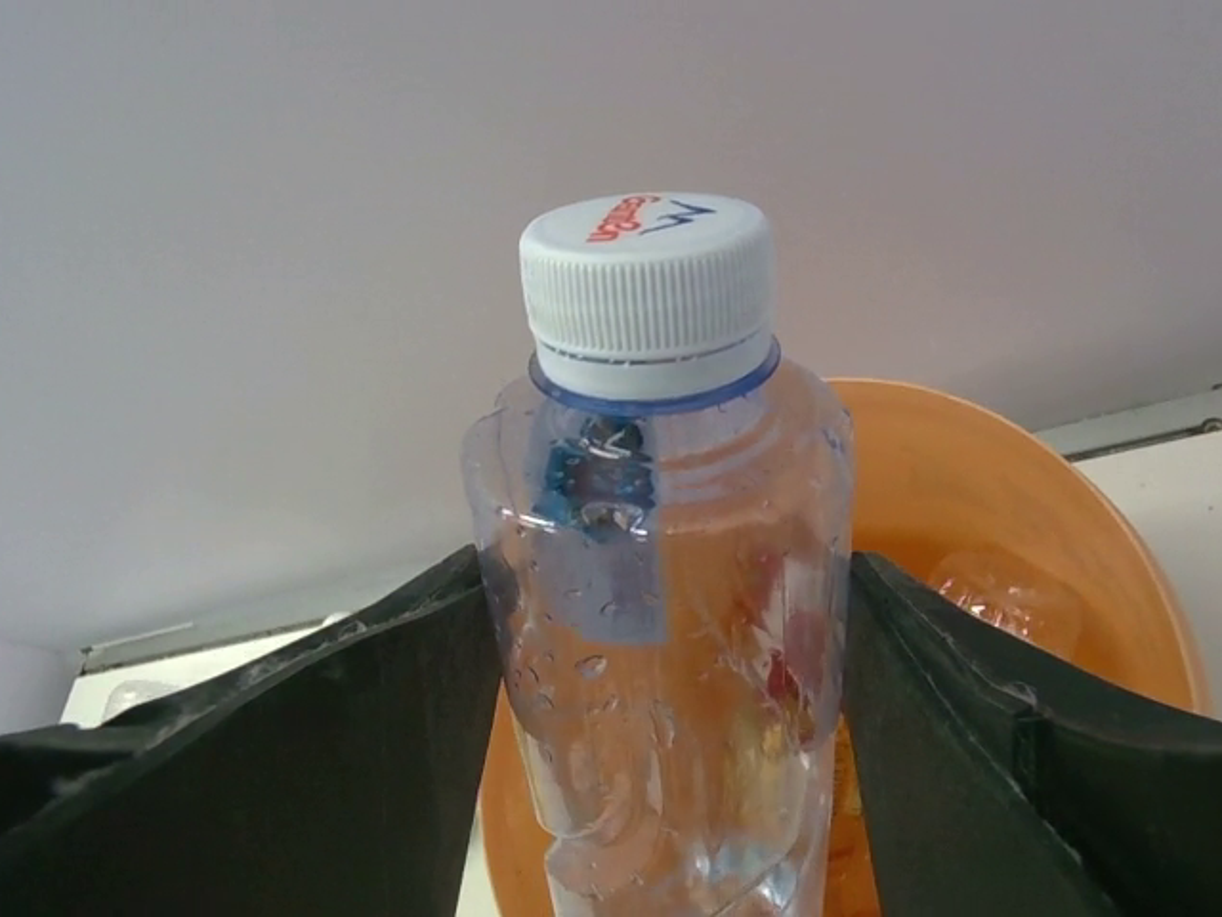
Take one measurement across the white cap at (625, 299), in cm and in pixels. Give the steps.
True size: about 3.0 cm
Opposite edges: (528, 309), (773, 284)
Size in the image = sqrt((773 - 528)^2 + (309 - 284)^2) = 246 px
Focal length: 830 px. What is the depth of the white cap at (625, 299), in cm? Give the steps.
Distance = focal length * true size / size in the image = 830 * 3.0 / 246 = 10.1 cm
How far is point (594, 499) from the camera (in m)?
0.10
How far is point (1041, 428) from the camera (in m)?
0.53
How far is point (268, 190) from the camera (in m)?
0.37
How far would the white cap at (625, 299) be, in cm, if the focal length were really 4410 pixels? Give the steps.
Distance = focal length * true size / size in the image = 4410 * 3.0 / 246 = 53.8 cm
